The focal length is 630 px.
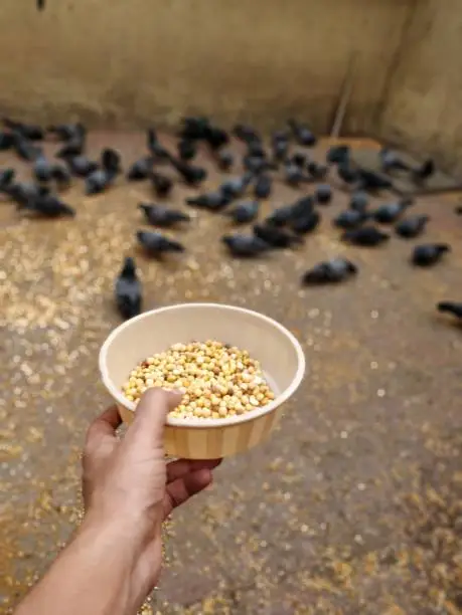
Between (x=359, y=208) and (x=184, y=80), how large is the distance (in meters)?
1.81

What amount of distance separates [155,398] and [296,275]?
195 centimetres

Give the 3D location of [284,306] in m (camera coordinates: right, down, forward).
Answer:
(0.23, 0.00, 2.70)

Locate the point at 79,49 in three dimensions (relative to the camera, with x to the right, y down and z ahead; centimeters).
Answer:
(-101, -172, 423)

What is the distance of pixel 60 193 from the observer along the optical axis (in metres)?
3.50

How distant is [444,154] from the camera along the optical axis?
447 cm

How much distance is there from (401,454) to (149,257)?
5.00 ft

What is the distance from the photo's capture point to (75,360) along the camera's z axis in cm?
224

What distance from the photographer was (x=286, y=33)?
4.57m

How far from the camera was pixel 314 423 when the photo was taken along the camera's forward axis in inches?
81.5

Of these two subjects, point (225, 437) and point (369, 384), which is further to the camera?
point (369, 384)

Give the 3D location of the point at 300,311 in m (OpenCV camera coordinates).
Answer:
(0.29, 0.01, 2.68)

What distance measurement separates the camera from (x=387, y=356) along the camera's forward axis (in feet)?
8.04

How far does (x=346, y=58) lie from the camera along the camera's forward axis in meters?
4.84

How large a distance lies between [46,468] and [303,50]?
12.7ft

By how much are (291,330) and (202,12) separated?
2801 mm

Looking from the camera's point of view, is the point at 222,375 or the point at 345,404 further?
the point at 345,404

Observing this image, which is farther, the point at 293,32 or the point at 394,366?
the point at 293,32

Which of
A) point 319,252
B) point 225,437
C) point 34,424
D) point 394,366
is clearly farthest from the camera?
point 319,252

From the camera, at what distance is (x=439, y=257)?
127 inches

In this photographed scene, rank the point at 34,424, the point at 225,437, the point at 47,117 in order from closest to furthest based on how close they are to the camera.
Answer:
1. the point at 225,437
2. the point at 34,424
3. the point at 47,117

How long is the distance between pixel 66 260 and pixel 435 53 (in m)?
3.17

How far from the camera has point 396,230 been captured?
3.48 m
